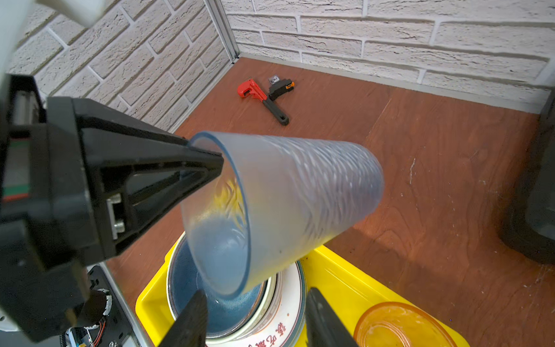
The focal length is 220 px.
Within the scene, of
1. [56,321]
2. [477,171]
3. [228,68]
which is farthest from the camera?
[228,68]

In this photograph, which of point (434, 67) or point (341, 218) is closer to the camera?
point (341, 218)

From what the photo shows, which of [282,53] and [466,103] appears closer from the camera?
[466,103]

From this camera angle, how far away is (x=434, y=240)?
14.52 inches

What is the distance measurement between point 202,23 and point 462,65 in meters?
0.70

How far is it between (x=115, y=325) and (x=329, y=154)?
0.53 m

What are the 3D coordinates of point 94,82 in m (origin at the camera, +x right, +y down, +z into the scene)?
(-0.475, -0.220, 0.525)

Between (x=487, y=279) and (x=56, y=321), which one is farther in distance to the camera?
(x=487, y=279)

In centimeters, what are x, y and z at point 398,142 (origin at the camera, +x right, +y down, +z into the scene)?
(23.8, -5.7, 46.6)

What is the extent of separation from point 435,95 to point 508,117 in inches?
4.61

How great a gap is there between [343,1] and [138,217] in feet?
1.92

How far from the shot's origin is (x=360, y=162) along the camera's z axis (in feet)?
0.55

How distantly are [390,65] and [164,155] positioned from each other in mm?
599

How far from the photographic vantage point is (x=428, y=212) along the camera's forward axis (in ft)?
1.28

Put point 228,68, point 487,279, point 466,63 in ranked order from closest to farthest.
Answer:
point 487,279 < point 466,63 < point 228,68

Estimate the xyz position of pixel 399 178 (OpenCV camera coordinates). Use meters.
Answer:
(0.222, 0.009, 0.430)

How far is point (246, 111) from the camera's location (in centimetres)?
63.3

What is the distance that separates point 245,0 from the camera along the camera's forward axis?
64.8 centimetres

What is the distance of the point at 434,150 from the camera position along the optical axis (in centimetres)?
44.0

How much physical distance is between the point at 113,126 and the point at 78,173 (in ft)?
0.13

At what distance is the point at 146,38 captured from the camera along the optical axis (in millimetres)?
587

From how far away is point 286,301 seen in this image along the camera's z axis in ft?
1.10

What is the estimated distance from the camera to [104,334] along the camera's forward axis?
40.4 cm
